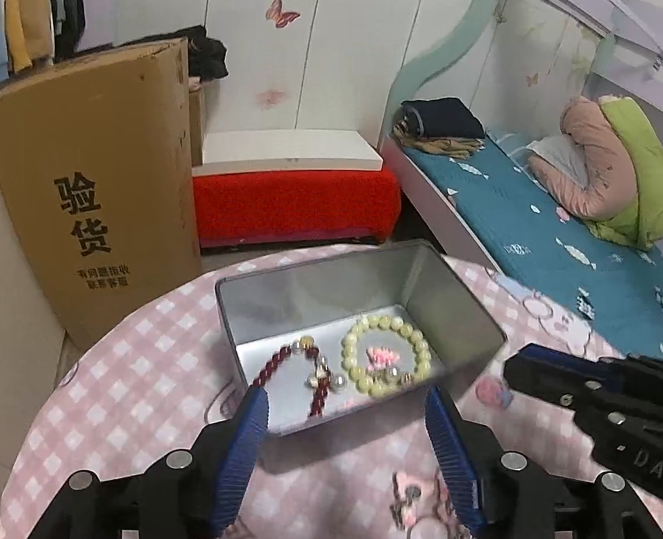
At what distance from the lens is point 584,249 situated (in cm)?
100.1

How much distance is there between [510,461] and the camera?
6.7 cm

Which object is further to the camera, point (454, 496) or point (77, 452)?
point (77, 452)

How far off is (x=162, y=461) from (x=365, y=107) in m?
1.553

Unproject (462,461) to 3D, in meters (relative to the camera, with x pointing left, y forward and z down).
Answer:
(-0.032, 0.072, 0.046)

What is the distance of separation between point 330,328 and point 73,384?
7.70 inches

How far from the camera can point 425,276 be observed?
24.6 centimetres

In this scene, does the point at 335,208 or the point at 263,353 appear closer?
the point at 263,353

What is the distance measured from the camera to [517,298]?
312 mm

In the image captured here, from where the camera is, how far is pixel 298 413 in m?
0.205

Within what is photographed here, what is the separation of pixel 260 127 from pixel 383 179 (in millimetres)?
561

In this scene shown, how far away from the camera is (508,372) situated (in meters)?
0.151

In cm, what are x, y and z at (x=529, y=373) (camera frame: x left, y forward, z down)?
(-9.1, 14.0, 4.7)

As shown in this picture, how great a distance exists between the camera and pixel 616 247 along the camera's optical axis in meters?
1.085

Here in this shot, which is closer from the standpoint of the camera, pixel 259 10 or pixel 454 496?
pixel 454 496

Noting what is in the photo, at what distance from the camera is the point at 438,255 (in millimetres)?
230

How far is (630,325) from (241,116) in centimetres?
155.6

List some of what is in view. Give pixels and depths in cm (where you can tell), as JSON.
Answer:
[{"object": "pale yellow bead bracelet", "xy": [387, 328]}, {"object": "tall cardboard box", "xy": [101, 177], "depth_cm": 62.4}, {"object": "round pink checked table", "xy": [130, 372], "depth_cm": 20.7}, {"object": "open silver tin", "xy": [463, 315], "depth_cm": 21.4}, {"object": "teal sheet", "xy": [578, 240], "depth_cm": 103.9}, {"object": "dark red bead bracelet", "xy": [279, 364]}]
